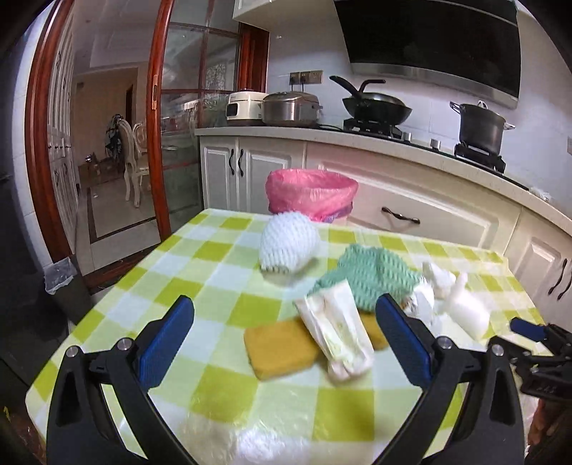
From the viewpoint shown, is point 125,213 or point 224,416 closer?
point 224,416

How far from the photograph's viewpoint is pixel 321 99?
1.178 meters

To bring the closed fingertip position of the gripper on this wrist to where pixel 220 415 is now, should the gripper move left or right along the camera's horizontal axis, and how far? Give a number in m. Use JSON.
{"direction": "left", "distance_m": 0.057}

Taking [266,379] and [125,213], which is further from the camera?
[125,213]

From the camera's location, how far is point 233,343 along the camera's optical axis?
8.51 inches

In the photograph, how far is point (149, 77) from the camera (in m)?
0.848

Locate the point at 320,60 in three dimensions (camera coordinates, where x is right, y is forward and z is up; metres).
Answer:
(0.221, 1.057, 1.103)

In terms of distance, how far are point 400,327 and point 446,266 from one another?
0.388 m

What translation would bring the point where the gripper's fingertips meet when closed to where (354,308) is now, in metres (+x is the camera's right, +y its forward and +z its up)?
(0.068, 0.069, -0.037)

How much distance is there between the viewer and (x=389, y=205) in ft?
2.031

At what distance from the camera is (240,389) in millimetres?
168

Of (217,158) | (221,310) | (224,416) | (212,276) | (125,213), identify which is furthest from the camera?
(125,213)

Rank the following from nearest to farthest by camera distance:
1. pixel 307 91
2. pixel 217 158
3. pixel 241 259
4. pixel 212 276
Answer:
pixel 212 276 < pixel 241 259 < pixel 217 158 < pixel 307 91

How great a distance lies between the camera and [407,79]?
809 millimetres

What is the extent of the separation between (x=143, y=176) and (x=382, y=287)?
8.772ft

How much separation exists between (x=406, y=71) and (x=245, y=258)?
44.55 inches

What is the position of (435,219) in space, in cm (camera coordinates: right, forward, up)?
(43.4, 53.2, 4.7)

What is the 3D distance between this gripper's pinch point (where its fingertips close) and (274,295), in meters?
0.166

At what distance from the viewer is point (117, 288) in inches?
10.38

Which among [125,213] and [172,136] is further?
[125,213]

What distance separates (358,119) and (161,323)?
94.1cm

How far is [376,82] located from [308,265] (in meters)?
0.859

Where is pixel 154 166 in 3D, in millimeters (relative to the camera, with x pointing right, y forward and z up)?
(-781, 1113, 417)

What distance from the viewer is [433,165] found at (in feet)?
1.519

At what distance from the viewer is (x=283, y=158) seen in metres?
0.822

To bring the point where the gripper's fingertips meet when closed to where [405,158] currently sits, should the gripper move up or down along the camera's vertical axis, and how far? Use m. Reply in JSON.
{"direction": "up", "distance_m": 0.245}

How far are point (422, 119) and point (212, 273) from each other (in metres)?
1.174
